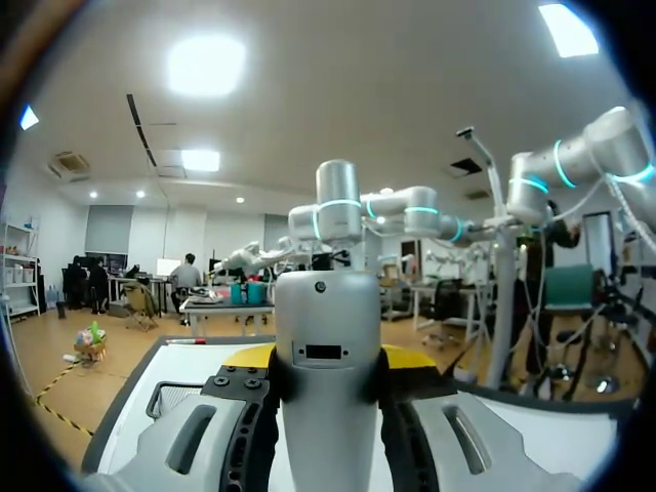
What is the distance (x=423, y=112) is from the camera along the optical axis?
5.902 ft

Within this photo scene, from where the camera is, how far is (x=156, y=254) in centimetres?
362.8

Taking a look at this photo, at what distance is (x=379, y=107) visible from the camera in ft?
6.00

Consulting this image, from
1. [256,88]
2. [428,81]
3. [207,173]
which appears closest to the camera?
[428,81]

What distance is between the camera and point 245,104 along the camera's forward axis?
5.582ft

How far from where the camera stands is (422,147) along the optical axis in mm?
2477

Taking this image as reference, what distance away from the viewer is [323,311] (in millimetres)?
80

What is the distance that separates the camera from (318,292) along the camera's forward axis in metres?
0.08

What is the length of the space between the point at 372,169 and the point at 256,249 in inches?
85.30

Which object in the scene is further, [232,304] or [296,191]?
[296,191]

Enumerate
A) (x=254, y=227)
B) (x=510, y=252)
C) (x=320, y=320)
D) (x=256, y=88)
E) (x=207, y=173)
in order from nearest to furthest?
(x=320, y=320) → (x=510, y=252) → (x=256, y=88) → (x=207, y=173) → (x=254, y=227)

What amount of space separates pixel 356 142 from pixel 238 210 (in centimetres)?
341.8

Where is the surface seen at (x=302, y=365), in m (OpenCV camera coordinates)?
(-0.012, 0.044, 0.078)

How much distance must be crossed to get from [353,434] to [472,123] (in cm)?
278.8

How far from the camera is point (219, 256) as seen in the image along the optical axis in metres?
4.43

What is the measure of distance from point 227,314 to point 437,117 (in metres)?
2.71

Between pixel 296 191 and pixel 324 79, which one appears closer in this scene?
pixel 324 79

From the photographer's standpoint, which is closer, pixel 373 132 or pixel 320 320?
pixel 320 320

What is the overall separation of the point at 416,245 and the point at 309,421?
534.1 centimetres

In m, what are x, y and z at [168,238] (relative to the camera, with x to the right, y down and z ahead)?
(-3.670, -0.345, 3.819)

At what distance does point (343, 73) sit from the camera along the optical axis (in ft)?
4.57

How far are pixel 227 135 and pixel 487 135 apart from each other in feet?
10.71

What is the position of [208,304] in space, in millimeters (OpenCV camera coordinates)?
(-911, 374, 1370)
